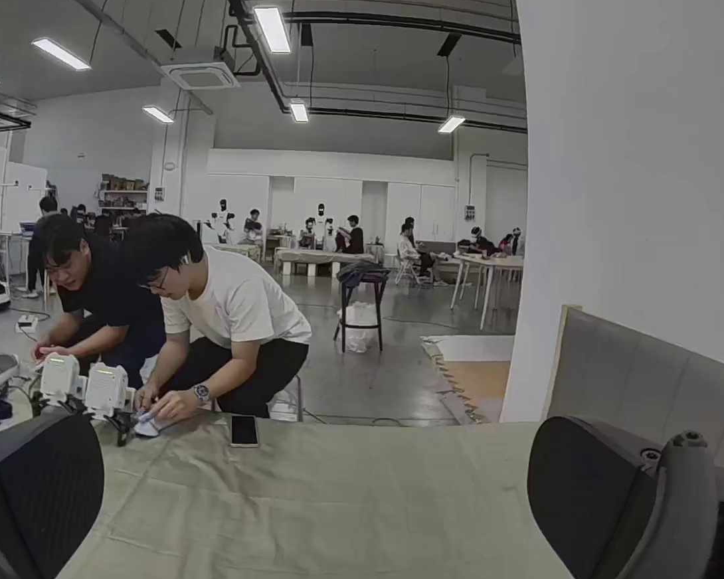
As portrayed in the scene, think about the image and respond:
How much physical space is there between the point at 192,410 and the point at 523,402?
1.239 meters

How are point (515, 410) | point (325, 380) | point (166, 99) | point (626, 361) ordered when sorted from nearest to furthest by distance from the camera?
1. point (626, 361)
2. point (515, 410)
3. point (325, 380)
4. point (166, 99)

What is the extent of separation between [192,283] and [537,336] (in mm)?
1250

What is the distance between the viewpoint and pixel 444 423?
2074mm

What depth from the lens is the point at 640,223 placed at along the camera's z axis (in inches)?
32.00

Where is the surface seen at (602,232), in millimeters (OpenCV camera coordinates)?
(725, -146, 987)

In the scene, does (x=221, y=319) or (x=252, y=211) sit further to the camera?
(x=252, y=211)

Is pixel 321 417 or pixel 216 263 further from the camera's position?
pixel 321 417

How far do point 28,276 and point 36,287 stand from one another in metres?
0.234

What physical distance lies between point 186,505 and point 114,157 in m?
9.068

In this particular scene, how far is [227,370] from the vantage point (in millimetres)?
1079

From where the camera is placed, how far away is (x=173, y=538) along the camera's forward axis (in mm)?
551

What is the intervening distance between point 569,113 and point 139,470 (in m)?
1.659

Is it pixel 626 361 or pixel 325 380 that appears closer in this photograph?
pixel 626 361

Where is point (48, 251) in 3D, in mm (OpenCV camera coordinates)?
(-1010, -92, 939)

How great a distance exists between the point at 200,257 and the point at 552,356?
1.225 meters

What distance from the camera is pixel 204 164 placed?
24.393 ft

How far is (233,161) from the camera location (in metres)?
7.483

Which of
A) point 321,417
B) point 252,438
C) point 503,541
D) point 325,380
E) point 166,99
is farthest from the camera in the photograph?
point 166,99

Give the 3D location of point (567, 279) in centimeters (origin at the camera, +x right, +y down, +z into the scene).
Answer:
(70.8, -1.8, 119.1)

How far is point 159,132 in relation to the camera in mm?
7231

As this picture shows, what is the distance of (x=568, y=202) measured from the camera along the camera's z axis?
3.866 feet

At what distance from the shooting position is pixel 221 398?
1.116 meters
